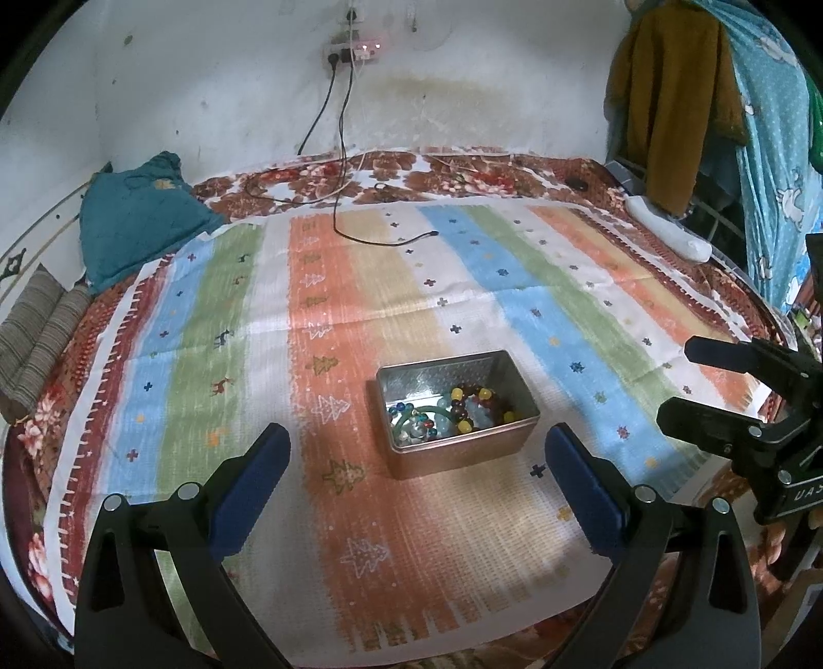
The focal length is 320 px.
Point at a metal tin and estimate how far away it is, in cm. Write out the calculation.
Location: (418, 382)
Endpoints: (446, 358), (468, 465)
Apparent size = √((468 - 446)² + (465 - 358)²) = 109 px
Physical size ≈ 10.9 cm
Depth = focal length · physical size / apparent size = 320 · 10.9 / 109 = 32.0 cm
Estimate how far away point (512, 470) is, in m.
0.290
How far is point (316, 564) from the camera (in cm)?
20.6
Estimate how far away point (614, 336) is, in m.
0.452
